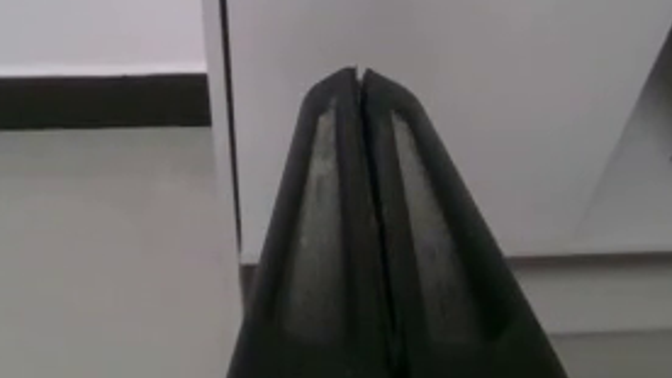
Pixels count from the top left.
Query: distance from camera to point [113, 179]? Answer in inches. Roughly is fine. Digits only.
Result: 26
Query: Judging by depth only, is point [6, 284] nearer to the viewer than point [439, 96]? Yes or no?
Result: no
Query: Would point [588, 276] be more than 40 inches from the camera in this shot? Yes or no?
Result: no
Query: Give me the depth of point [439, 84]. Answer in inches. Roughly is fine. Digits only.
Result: 15
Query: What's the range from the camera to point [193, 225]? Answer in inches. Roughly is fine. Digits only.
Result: 26
